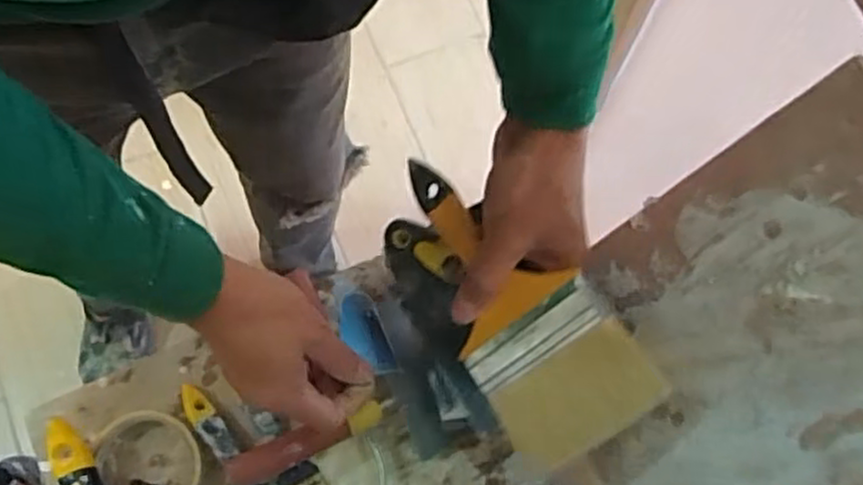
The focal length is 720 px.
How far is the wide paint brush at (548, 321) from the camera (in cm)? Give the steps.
Edges: (410, 158), (609, 438)
Actual size across the line of sight ~ 22.3 cm
Size in pixels = sqrt((609 - 410)**2 + (438 - 158)**2) = 344 px
Depth = focal length * actual size / size in pixels = 720 * 22.3 / 344 = 46.7 cm
